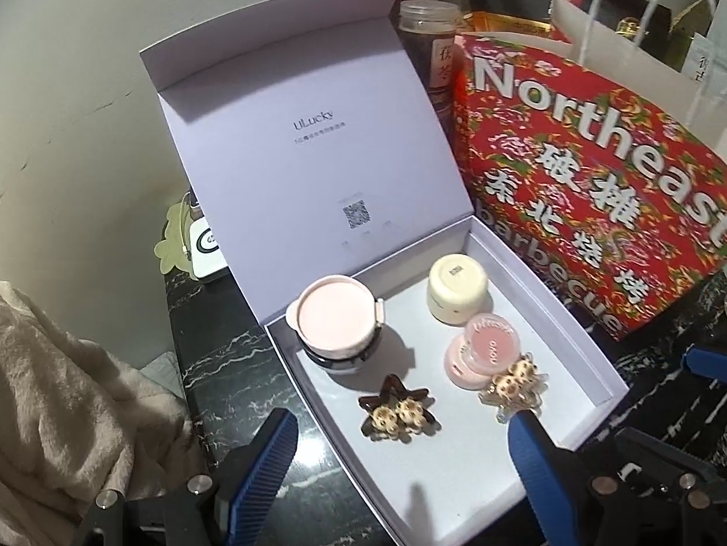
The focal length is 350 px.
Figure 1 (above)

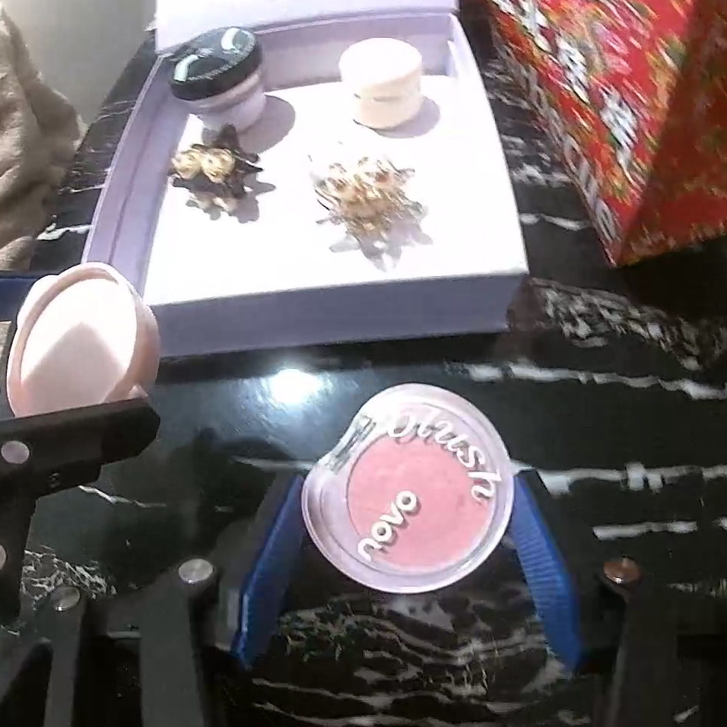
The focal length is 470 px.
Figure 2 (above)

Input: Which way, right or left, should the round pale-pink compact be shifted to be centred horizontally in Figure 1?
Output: left
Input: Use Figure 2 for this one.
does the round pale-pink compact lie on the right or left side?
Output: left
